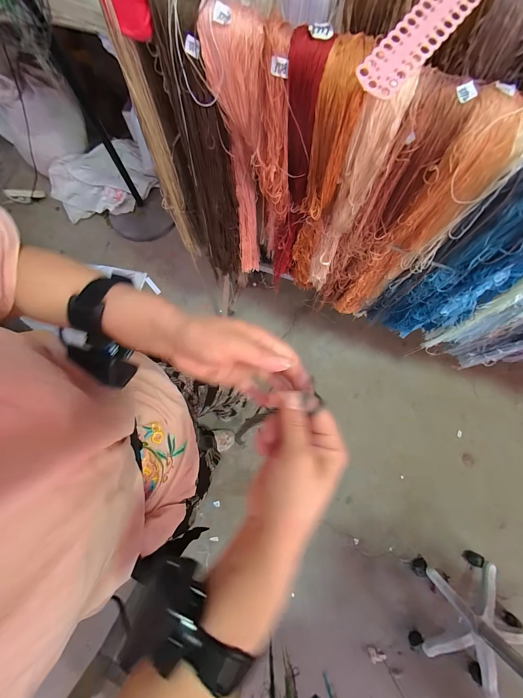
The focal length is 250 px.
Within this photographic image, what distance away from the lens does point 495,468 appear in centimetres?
101.8

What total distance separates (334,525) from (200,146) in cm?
132.8

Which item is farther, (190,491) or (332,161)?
(332,161)

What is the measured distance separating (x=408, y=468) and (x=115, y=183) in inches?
86.41

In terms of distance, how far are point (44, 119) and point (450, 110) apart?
208.6cm

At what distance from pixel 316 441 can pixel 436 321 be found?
0.714 meters

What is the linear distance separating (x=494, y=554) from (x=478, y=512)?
137 millimetres

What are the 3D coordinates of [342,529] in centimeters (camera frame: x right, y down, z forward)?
(33.8, 74.7, 103.4)

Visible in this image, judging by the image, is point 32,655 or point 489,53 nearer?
point 32,655

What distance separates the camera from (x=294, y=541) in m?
0.162

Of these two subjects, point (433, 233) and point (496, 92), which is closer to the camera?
point (496, 92)

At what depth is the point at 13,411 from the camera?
0.161 meters

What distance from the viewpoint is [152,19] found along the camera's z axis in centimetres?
35.4

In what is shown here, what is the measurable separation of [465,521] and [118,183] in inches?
95.87

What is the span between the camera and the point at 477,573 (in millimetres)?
925

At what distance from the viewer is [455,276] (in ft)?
1.774

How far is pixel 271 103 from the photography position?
38.7cm

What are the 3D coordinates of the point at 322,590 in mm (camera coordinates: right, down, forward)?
(232, 921, 953)

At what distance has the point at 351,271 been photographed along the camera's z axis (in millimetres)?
659

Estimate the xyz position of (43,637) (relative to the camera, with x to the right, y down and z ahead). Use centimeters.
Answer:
(-12.5, 16.6, 14.3)

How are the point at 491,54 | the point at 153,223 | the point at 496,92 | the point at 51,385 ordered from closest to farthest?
the point at 51,385
the point at 496,92
the point at 491,54
the point at 153,223

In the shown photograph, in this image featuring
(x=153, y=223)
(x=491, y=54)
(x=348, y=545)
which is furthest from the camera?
(x=153, y=223)

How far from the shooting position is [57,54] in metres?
1.201
